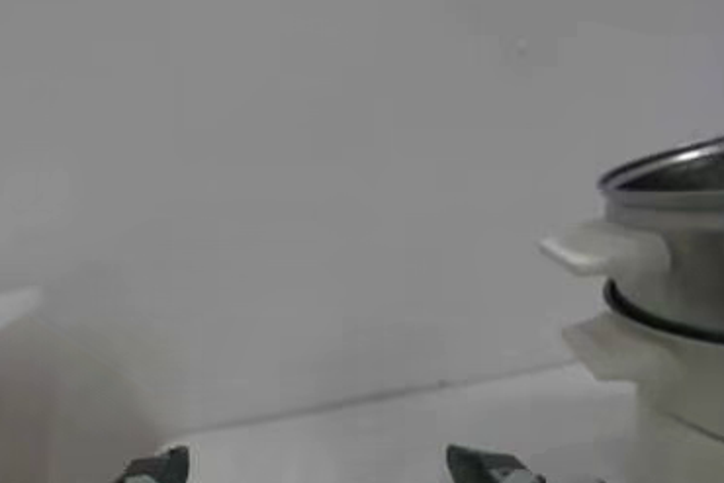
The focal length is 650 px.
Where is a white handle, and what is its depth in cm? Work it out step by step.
Pixel: (599, 249)
Edge pixels: (541, 249), (666, 249)
Size in the image = 666 − 541 = 125 px
Actual size ≈ 7.0 cm
Depth = focal length × actual size / size in the image = 650 × 7.0 / 125 = 36.4 cm
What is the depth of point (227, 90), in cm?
63.7
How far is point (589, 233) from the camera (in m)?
0.369
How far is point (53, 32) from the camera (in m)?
0.637
